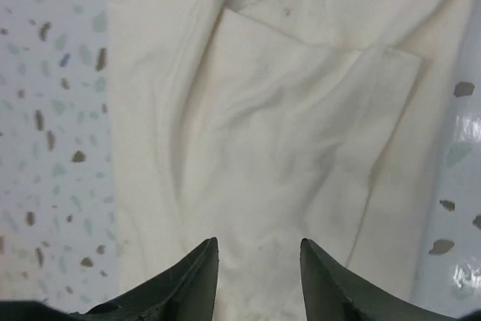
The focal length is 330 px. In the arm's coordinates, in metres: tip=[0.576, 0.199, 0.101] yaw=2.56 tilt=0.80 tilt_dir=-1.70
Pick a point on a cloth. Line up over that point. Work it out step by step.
Cloth: at (256, 118)
Going straight down, the gripper lands at: (310, 211)
Gap right in the picture: about -0.037 m
Gap up in the picture: about 0.060 m
Picture right, in the arm's axes = (cos(yaw), sin(yaw)) = (cos(2.56), sin(2.56)) = (-0.836, 0.549)
Picture up, in the arm's axes = (-sin(yaw), cos(yaw)) = (-0.549, -0.836)
Move = gap right * picture right + gap up * picture up = -0.037 * (-0.836, 0.549) + 0.060 * (-0.549, -0.836) = (-0.002, -0.070) m
Target = tip + move = (0.576, 0.199) + (-0.002, -0.070) = (0.574, 0.129) m
Length of the move = sqrt((-0.002)^2 + (-0.070)^2) = 0.070 m
Lined up to begin with (within 0.02 m)? 0.070 >= 0.02, so no
